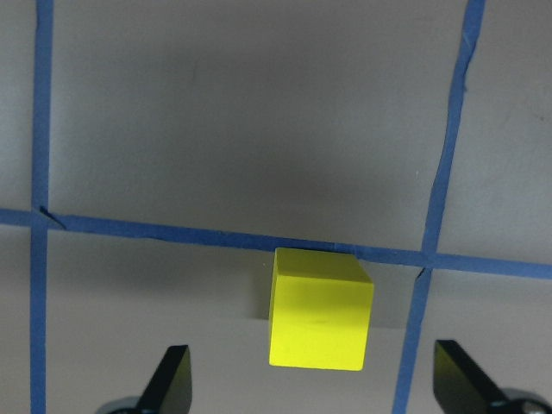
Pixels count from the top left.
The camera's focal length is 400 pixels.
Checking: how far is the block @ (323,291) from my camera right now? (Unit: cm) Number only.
20
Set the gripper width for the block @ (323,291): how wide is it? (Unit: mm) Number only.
51
